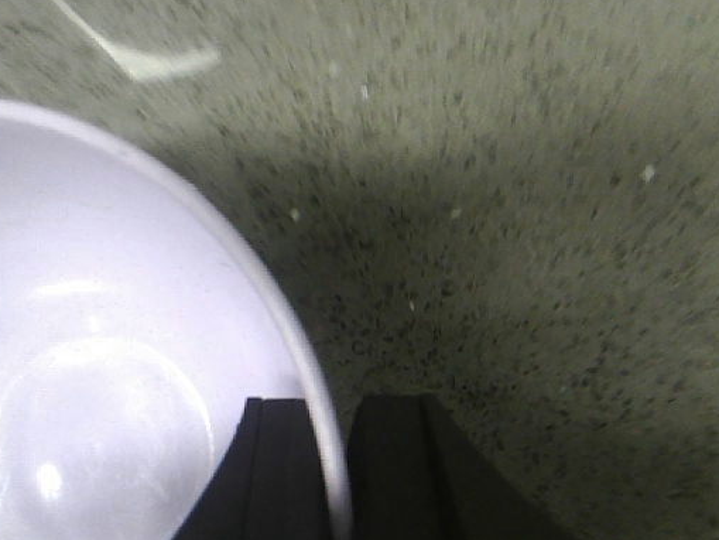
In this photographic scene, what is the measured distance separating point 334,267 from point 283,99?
2.03 inches

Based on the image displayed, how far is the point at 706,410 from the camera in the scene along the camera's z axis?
18.0cm

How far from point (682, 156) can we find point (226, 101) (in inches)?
5.02

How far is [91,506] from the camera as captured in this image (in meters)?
0.156

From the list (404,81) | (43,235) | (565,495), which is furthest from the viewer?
(404,81)

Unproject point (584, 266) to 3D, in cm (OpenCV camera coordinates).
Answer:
(6.0, -0.1, 18.8)

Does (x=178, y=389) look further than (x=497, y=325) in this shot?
No

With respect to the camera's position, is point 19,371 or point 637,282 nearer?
point 19,371

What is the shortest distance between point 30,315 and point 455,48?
13.3cm

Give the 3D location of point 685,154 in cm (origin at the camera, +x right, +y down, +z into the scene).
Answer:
(8.8, -3.1, 19.3)

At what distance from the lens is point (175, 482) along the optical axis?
15.4cm

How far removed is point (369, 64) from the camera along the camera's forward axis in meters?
0.201

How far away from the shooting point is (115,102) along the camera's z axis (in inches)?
7.95

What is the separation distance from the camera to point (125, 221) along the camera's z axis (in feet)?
0.448

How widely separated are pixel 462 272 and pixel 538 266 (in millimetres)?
20

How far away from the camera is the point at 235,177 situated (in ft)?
0.644

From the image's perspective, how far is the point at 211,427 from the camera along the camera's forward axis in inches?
6.07

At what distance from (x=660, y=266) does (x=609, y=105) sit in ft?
0.153

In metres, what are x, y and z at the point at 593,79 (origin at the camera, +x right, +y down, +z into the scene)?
(0.066, -0.053, 0.198)

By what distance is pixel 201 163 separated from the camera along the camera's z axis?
0.198 metres

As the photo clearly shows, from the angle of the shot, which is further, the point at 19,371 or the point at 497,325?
the point at 497,325

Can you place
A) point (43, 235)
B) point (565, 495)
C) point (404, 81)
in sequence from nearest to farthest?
point (43, 235)
point (565, 495)
point (404, 81)

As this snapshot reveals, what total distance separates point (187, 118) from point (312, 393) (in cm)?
12.7
